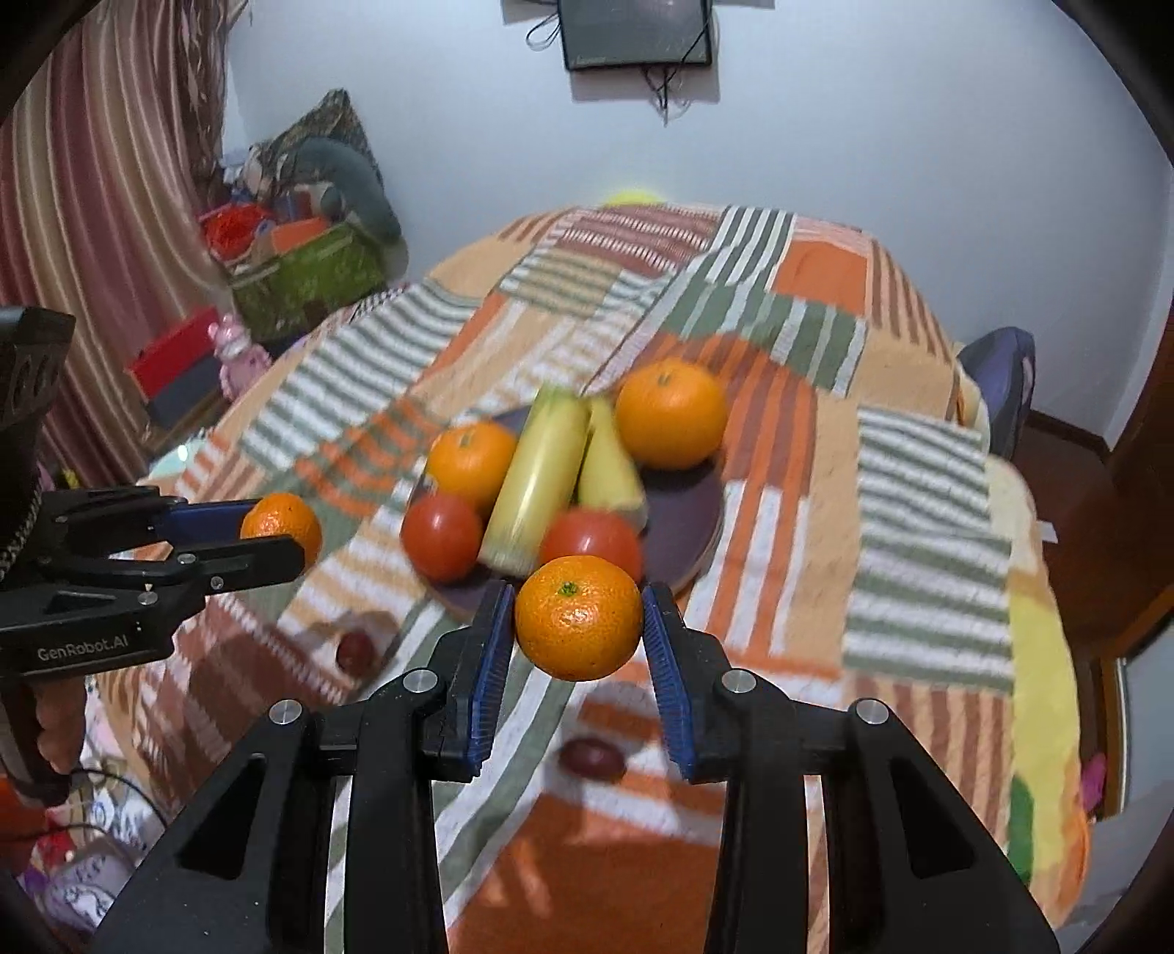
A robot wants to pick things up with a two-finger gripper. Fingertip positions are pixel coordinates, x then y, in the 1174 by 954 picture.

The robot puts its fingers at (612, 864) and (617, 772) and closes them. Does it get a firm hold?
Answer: No

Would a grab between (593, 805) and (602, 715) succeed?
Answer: Yes

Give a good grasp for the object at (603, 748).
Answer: [[585, 803], [598, 715]]

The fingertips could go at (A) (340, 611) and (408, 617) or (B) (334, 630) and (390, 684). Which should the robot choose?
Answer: B

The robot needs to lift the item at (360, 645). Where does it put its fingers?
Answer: [[331, 654], [387, 659]]

